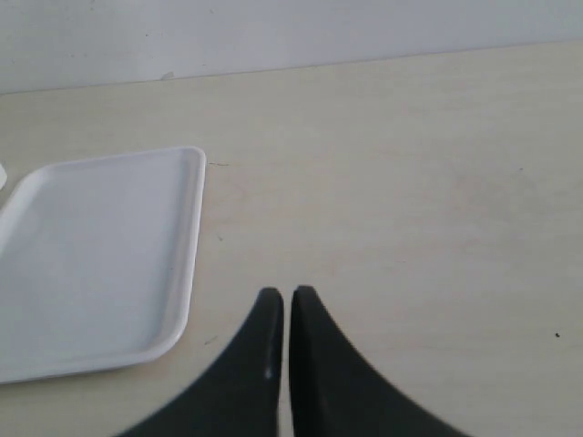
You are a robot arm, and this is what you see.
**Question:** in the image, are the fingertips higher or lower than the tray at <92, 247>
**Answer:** lower

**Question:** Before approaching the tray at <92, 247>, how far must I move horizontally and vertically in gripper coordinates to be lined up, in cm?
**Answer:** 16.9 cm to the left / 10.5 cm down

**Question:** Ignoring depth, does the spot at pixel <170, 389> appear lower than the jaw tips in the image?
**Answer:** yes

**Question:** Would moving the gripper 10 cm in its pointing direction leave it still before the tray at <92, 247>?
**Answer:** yes

